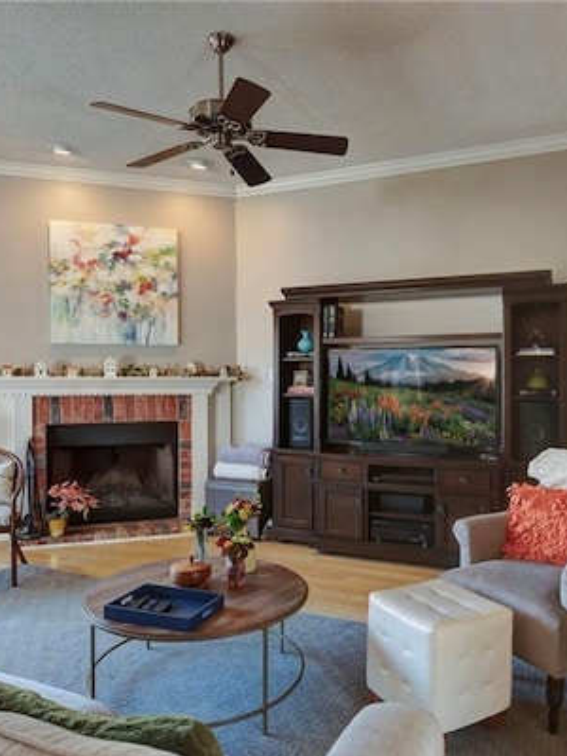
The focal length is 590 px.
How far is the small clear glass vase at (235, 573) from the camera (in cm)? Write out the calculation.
Edges: (235, 553), (235, 589)
Physical span: about 16.2 cm
Apparent span = 589 - 553 = 36 px
Depth = focal length * physical span / apparent span = 590 * 16.2 / 36 = 265.5 cm
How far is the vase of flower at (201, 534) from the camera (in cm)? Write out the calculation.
Edges: (201, 508), (201, 561)
Physical span: about 24.8 cm
Apparent span = 561 - 508 = 53 px
Depth = focal length * physical span / apparent span = 590 * 24.8 / 53 = 276.1 cm
